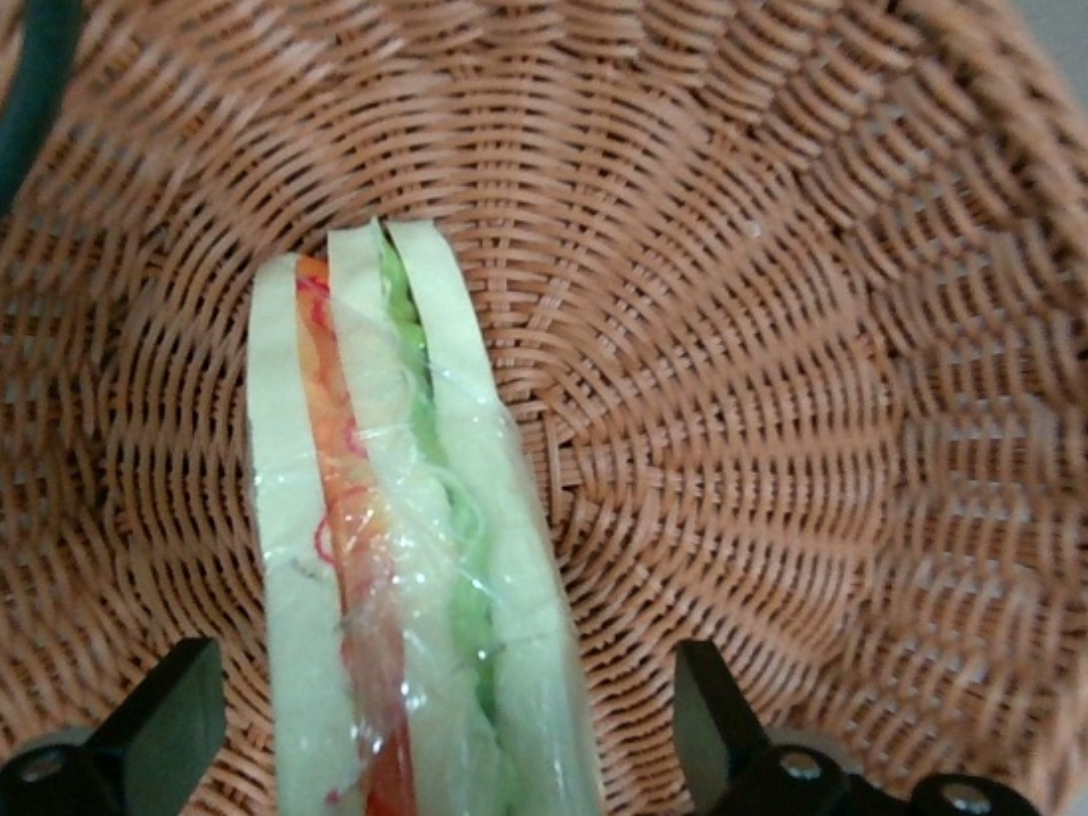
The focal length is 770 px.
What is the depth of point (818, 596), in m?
0.209
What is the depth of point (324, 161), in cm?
19.8
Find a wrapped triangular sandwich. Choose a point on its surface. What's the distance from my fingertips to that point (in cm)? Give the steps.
Where the fingertips would meet: pixel (454, 652), depth ≈ 16.3 cm
Wrapped triangular sandwich: pixel (409, 576), depth ≈ 13.0 cm
Forward = object depth - fingertip depth = 13.0 - 16.3 = -3.3 cm
Right of the fingertips ≈ -0.5 cm
Down from the fingertips ≈ -2.4 cm
Distance = sqrt(forward^2 + right^2 + down^2) = sqrt((-3.3)^2 + (-0.5)^2 + (-2.4)^2) = 4.1 cm
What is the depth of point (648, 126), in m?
0.195
